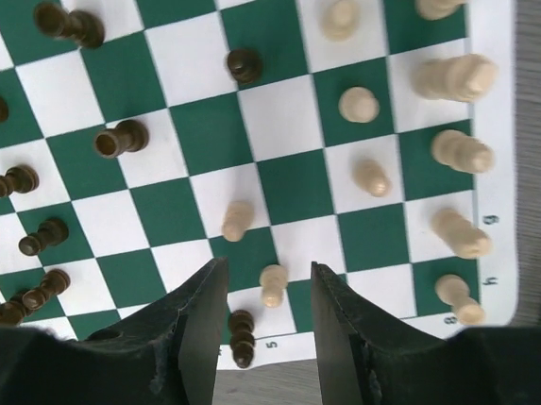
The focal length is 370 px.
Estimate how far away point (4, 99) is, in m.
0.195
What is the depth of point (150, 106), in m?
0.190
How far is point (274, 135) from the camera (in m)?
0.191
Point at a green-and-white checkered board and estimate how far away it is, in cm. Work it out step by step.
Location: (269, 143)
Edges: (41, 182), (514, 182)
Span in the image = 514 - 41 = 473 px
Real span ≈ 25.9 cm
Depth = focal length * real span / span in the image = 370 * 25.9 / 473 = 20.3 cm
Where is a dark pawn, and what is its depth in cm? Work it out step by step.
Location: (53, 231)
Edges: (19, 247), (66, 225)
Span in the image = sqrt((66 - 19)^2 + (247 - 225)^2) = 52 px
Real span ≈ 2.8 cm
Depth = focal length * real span / span in the image = 370 * 2.8 / 52 = 19.9 cm
